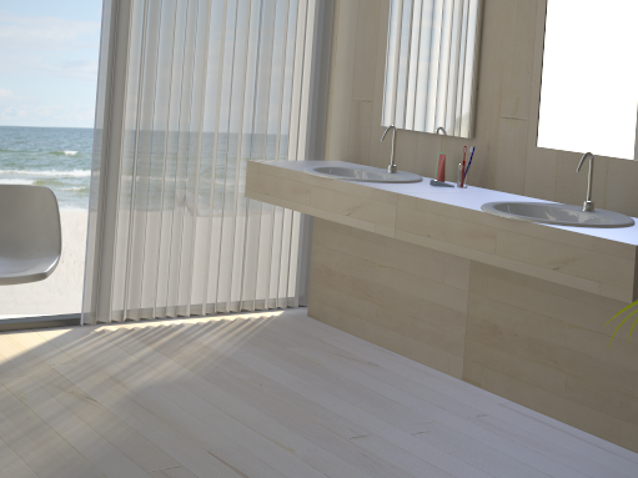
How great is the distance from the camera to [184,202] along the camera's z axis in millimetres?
5202

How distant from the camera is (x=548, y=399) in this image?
419cm

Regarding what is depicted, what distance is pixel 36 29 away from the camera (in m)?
14.7

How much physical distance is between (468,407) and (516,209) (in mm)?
777

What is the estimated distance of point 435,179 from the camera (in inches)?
194

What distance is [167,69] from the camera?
505 centimetres

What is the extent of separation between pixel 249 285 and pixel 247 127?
0.77m

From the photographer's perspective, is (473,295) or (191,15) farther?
(191,15)

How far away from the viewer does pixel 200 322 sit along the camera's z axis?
5.36 m

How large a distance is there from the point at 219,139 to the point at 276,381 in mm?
1342

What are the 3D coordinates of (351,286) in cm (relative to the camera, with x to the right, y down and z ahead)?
(15, 22, 527)

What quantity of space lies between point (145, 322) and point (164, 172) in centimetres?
71

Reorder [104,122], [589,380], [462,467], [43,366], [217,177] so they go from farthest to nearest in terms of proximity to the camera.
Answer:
[217,177]
[104,122]
[43,366]
[589,380]
[462,467]

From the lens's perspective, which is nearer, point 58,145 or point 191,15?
point 191,15

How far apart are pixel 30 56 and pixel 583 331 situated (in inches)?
472

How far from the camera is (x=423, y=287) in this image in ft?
15.8

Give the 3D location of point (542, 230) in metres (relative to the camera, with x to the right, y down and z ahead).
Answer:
(0.73, -0.03, 3.62)

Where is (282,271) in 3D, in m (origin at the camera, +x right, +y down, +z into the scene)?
(-0.18, 0.16, 5.60)

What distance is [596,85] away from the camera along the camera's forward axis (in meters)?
4.09

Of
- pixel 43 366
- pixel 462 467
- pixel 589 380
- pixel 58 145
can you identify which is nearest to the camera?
pixel 462 467

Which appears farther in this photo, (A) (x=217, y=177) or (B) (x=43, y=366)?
(A) (x=217, y=177)

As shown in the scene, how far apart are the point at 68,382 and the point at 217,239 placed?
1239 millimetres

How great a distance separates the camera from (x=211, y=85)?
5211mm
